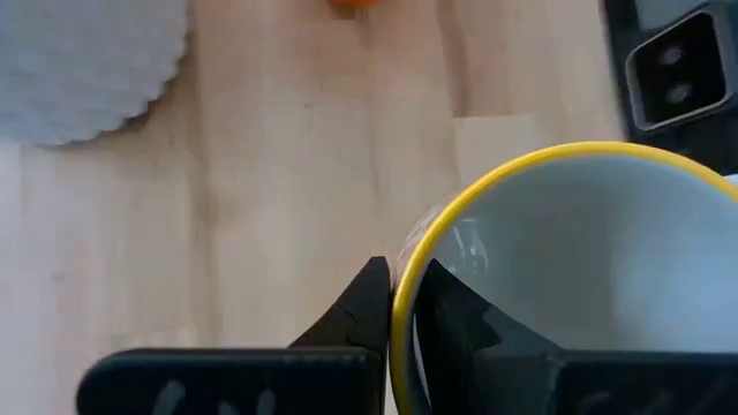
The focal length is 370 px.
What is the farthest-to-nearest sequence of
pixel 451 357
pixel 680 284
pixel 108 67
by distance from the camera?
pixel 108 67 → pixel 680 284 → pixel 451 357

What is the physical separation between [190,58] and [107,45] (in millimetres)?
55

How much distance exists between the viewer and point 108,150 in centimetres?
17.3

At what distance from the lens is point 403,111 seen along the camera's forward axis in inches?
7.44

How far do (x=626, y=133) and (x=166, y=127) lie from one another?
23.7cm

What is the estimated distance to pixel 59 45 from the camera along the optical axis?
11.4 cm

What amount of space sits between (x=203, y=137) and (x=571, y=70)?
19.5 cm

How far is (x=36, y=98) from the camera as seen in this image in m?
0.13

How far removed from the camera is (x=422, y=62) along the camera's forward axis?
7.61 inches

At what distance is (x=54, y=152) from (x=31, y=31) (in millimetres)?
85

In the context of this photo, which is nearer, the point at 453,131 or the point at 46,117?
the point at 46,117

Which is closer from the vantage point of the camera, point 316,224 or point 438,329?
point 438,329

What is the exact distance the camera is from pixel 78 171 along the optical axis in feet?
0.56

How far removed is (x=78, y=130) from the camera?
0.16 meters

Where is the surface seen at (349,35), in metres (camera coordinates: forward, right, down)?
(0.191, -0.011, -0.090)

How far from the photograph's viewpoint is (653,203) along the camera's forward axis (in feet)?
0.32

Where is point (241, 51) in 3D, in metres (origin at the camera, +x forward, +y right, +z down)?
(0.184, -0.065, -0.079)
